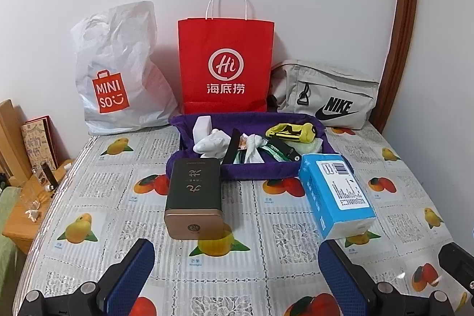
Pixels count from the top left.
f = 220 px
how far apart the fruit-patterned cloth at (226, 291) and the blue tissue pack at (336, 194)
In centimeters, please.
About 22.4 cm

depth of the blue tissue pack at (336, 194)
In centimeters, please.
About 33.3 cm

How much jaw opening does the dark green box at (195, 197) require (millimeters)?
About 77 mm

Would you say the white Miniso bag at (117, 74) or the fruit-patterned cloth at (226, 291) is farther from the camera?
The white Miniso bag

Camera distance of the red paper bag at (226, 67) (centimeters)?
About 49.4 cm

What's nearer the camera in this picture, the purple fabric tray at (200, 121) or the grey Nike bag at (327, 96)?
The purple fabric tray

